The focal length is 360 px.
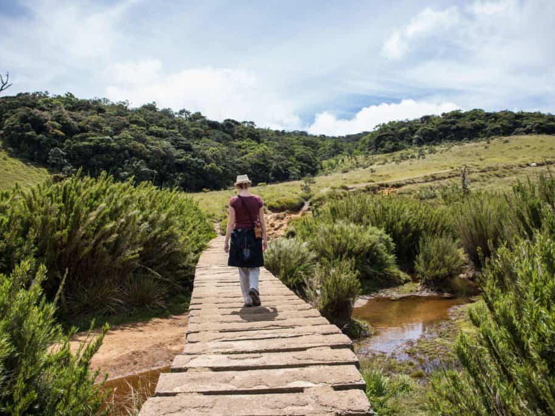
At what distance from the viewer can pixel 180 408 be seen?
2193mm

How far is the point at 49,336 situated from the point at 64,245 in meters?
3.98

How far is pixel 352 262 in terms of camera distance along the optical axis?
8337mm

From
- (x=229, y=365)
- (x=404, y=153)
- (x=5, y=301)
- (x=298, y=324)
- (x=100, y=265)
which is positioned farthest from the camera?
(x=404, y=153)

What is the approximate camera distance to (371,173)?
50541mm

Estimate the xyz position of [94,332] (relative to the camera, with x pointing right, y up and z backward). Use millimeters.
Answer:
(-2833, -1936, -5572)

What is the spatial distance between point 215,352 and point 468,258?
9.23 m

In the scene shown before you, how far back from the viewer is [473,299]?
7675 mm

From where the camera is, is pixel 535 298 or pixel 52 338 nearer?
pixel 535 298

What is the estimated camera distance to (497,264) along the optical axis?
12.2ft

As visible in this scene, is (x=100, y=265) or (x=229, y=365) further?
(x=100, y=265)

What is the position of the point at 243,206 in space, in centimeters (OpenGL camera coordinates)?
(-45, 2, -483)

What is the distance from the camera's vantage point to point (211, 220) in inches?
892

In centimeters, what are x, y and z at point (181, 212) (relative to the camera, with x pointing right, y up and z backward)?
(-295, -15, -1108)

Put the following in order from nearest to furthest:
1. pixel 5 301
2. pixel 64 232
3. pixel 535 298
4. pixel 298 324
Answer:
pixel 535 298 → pixel 5 301 → pixel 298 324 → pixel 64 232

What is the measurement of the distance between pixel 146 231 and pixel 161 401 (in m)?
5.66

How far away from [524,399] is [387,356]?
127 inches

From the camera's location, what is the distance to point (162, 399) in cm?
231

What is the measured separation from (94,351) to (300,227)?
392 inches

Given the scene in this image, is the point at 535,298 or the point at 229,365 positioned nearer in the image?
the point at 535,298

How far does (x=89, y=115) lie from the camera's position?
70.2 m

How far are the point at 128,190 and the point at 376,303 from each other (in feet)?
20.4

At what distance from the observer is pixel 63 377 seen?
2.29 meters
